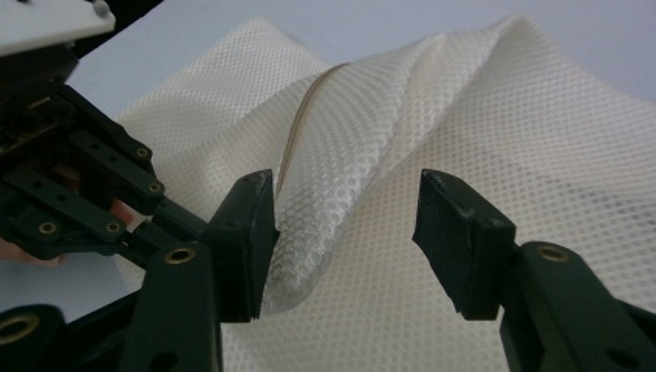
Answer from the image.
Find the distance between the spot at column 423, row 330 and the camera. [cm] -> Roughly 17.0 centimeters from the viewpoint.
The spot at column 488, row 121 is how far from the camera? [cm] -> About 22.0 centimeters.
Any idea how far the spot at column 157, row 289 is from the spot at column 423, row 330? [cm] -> My estimate is 14.6 centimeters.
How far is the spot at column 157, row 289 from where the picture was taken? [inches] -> 2.4 inches or so.
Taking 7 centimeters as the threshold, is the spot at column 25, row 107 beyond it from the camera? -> Yep.
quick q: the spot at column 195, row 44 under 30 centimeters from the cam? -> Nope.
